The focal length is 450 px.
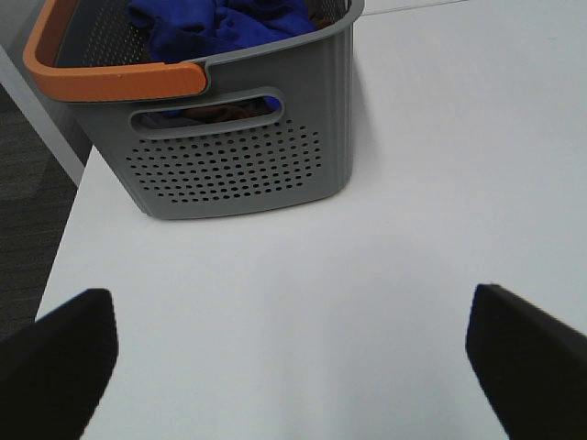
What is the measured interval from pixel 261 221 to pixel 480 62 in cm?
35.4

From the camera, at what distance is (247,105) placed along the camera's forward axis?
36.8 cm

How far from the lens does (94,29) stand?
1.536 feet

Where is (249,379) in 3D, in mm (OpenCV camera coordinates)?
(-33, 142, 360)

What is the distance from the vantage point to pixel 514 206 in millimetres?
433

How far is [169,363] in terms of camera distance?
376 mm

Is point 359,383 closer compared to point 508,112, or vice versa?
point 359,383

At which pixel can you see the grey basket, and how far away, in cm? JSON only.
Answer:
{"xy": [239, 156], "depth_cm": 39.3}

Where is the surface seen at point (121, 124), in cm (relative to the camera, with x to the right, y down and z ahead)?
(-13.5, -6.0, 36.0)

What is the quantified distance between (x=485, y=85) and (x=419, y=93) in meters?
0.08

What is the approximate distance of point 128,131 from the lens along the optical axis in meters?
0.37

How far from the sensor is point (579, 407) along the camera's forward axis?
8.0 cm

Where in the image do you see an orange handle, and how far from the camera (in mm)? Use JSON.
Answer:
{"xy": [111, 77], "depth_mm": 317}

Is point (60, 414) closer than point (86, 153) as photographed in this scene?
Yes

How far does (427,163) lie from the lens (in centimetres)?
48.1

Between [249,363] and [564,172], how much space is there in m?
0.35

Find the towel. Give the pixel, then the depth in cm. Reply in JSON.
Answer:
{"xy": [221, 22], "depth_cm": 56.7}

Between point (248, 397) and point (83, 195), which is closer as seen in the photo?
point (248, 397)

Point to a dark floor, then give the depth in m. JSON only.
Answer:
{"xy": [27, 183], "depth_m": 1.563}

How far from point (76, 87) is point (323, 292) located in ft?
0.83

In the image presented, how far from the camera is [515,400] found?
101 mm
